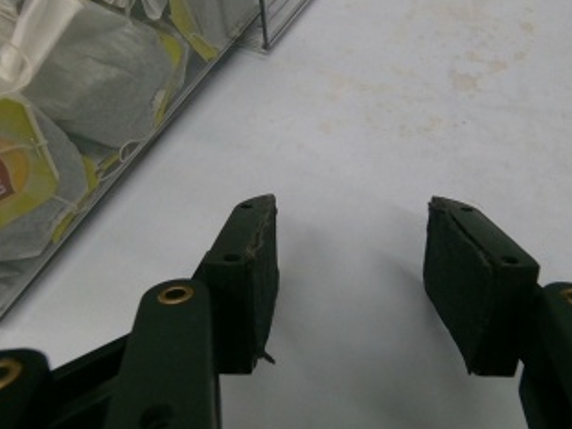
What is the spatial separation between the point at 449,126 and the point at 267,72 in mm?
73

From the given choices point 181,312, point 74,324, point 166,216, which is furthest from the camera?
point 166,216

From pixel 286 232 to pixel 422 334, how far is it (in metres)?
0.048

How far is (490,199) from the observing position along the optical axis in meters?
0.123

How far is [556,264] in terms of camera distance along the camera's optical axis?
11.0cm

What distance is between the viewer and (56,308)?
0.373 ft

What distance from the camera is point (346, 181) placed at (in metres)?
0.130

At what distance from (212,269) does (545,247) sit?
10.0cm

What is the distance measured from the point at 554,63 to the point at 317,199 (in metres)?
0.119

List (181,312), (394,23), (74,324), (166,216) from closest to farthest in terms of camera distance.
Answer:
(181,312) → (74,324) → (166,216) → (394,23)

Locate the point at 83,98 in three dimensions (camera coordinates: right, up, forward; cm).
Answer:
(-5.2, 3.0, 10.8)

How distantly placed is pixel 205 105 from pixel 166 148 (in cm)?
2.3

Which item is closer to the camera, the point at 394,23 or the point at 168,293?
the point at 168,293

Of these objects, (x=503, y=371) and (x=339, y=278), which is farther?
(x=339, y=278)

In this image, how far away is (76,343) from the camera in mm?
96

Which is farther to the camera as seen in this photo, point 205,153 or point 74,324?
point 205,153

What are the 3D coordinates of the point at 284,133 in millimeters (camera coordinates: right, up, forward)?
(0, 29, 143)

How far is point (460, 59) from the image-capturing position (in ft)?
0.520

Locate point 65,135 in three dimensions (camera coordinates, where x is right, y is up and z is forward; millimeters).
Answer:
(-56, 20, 106)

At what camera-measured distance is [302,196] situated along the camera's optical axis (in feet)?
0.423

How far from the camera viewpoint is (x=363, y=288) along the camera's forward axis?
0.111 meters

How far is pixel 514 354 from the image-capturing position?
6.8 cm

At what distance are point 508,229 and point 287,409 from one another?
0.083 meters
